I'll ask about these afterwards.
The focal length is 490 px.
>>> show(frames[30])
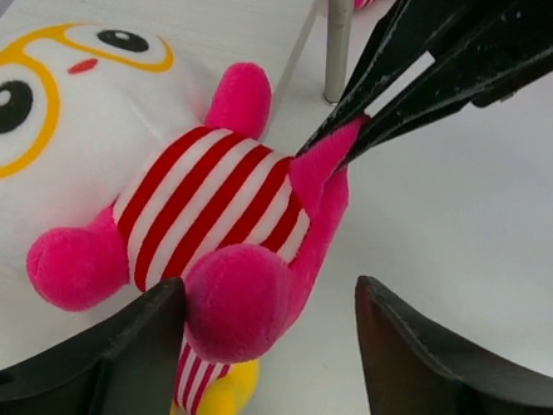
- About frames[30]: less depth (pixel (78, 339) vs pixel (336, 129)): Pixel (78, 339)
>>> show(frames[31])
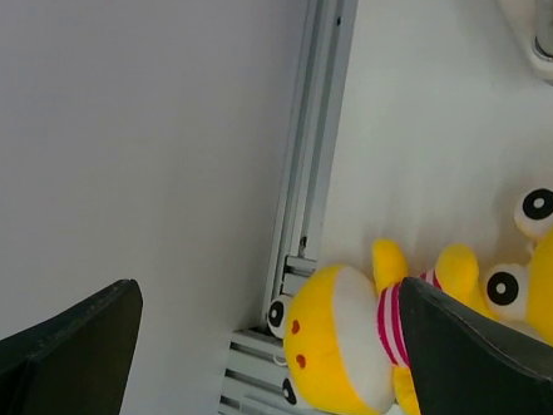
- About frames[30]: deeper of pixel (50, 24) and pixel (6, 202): Pixel (50, 24)
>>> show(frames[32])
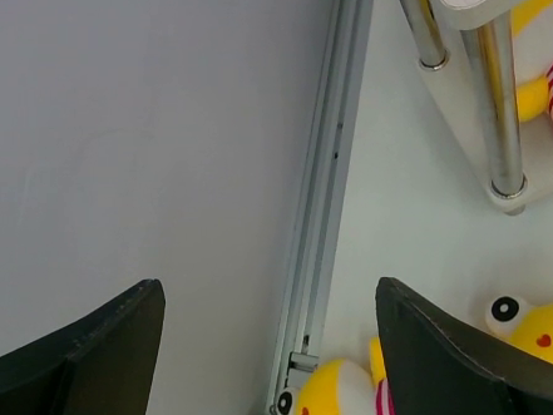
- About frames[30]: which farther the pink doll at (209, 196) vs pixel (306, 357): Pixel (306, 357)
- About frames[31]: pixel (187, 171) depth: 43.8 cm
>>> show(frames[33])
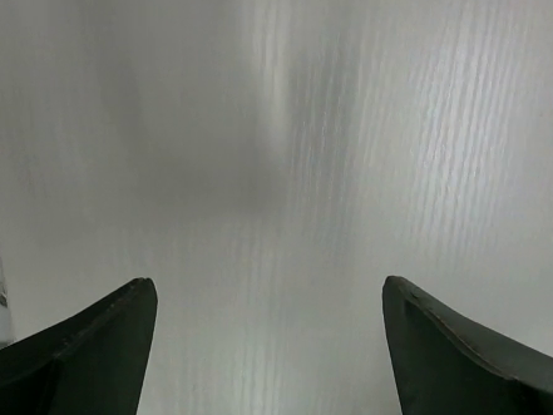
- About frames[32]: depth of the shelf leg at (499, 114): 31.6 cm
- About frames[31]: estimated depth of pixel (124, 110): 37.0 cm
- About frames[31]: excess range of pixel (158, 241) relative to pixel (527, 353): 33.1 cm
